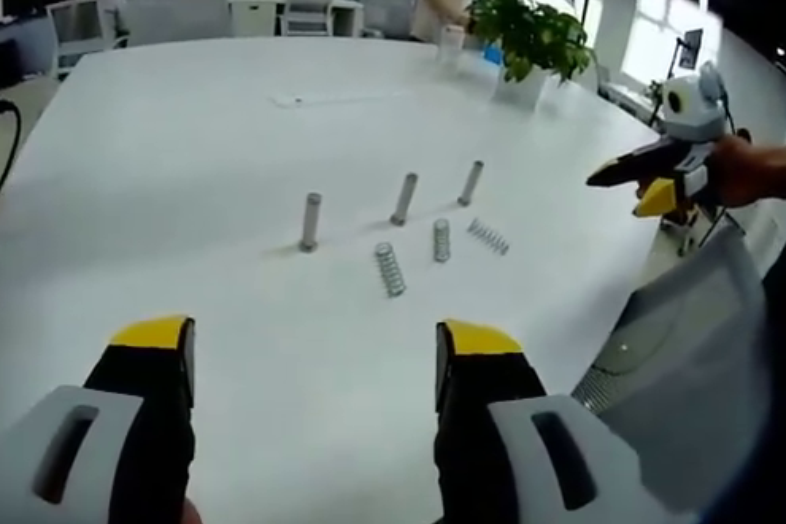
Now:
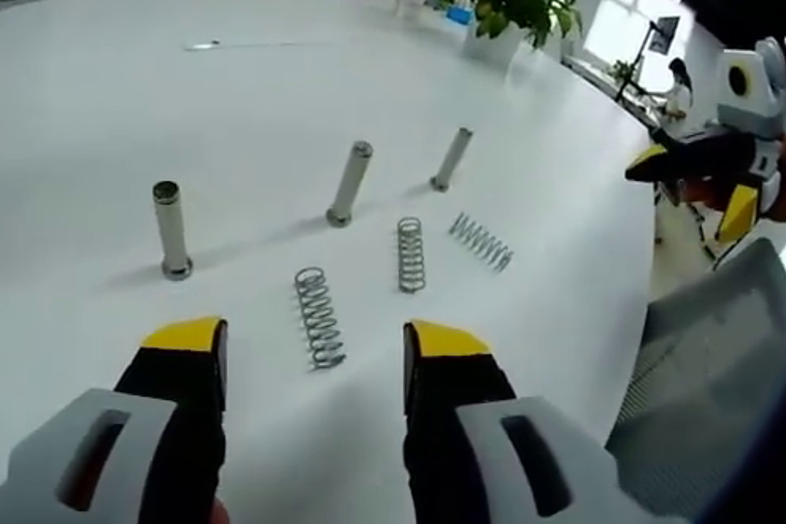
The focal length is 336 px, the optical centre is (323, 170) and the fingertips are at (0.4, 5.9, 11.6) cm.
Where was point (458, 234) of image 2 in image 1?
[474, 231]
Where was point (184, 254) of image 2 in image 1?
[313, 237]
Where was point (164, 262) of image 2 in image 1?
[301, 241]
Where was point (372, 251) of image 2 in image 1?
[418, 240]
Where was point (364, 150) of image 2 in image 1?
[413, 177]
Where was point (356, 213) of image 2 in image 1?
[409, 218]
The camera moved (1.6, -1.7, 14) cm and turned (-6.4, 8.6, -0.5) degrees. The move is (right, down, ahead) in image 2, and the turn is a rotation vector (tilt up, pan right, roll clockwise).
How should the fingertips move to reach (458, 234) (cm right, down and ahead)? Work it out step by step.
In image 1: (474, 231)
Lens distortion: too large to triangulate
Depth by eye ≈ 23.1 cm
Right of the camera ≈ 10.0 cm
Down from the camera ≈ 4.7 cm
From the fingertips = (right, down, depth) - fingertips = (10.0, 4.7, 23.1) - (0.4, 5.9, 11.6) = (9.6, -1.2, 11.5) cm
Between the fingers? no
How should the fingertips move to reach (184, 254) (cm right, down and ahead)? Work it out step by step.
In image 1: (313, 237)
Lens distortion: too large to triangulate
Depth by eye ≈ 15.2 cm
Right of the camera ≈ -6.8 cm
Down from the camera ≈ 4.2 cm
From the fingertips = (right, down, depth) - fingertips = (-6.8, 4.2, 15.2) - (0.4, 5.9, 11.6) = (-7.2, -1.7, 3.6) cm
Between the fingers? no
